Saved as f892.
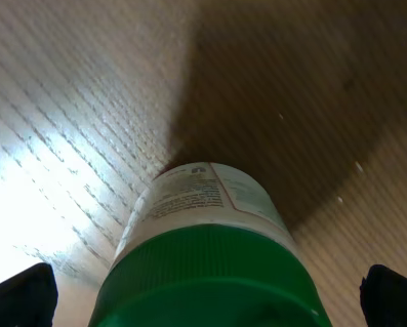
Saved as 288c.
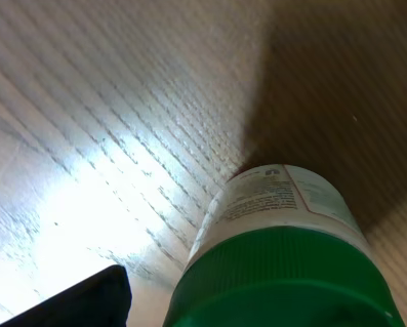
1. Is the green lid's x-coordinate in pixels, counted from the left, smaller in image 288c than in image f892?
no
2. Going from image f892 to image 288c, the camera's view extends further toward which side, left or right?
left
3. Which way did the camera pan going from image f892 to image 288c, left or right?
left
